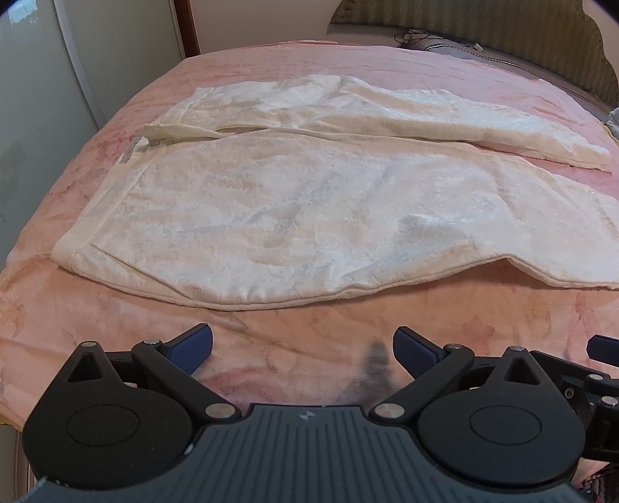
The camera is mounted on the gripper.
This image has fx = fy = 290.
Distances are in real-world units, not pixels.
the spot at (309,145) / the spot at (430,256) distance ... 18 cm
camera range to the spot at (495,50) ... 101 cm
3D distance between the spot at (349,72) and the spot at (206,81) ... 29 cm
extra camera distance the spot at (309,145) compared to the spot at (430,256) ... 11 cm
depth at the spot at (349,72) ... 47 cm
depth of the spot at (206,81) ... 48 cm
